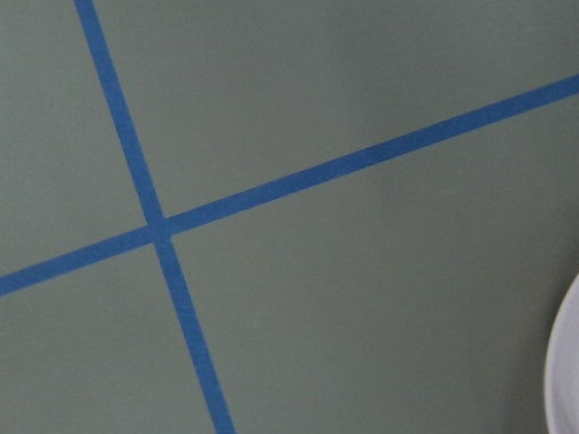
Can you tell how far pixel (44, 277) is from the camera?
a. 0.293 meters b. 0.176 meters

a. 0.293 meters

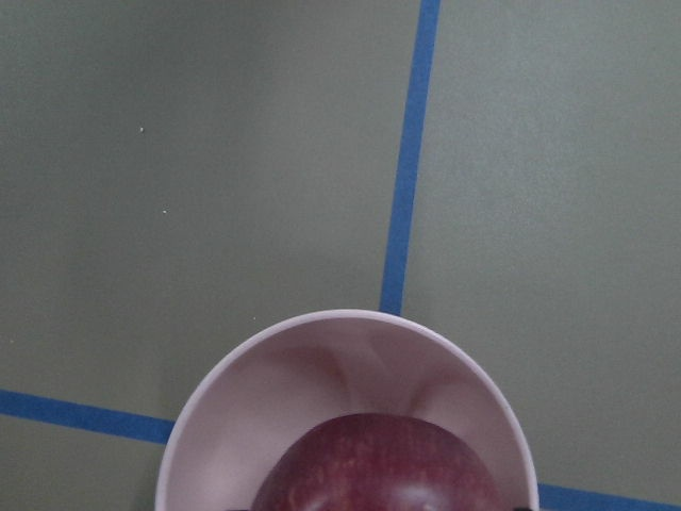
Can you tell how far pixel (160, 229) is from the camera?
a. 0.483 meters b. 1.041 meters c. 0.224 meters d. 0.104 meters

c. 0.224 meters

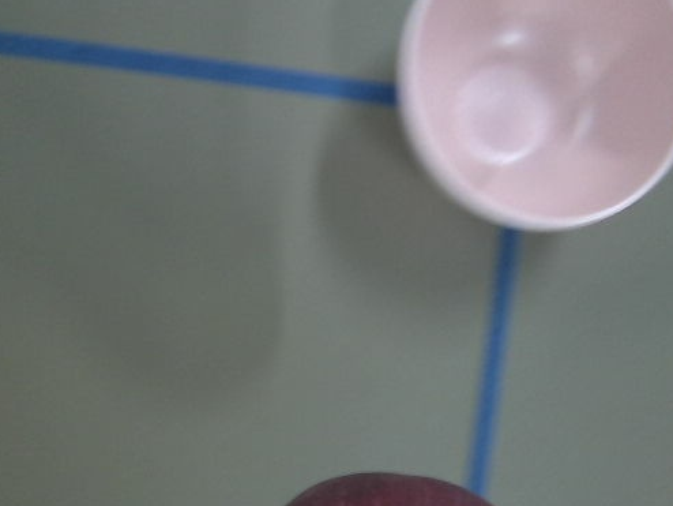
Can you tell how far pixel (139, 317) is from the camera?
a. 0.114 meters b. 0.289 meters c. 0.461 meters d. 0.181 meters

b. 0.289 meters

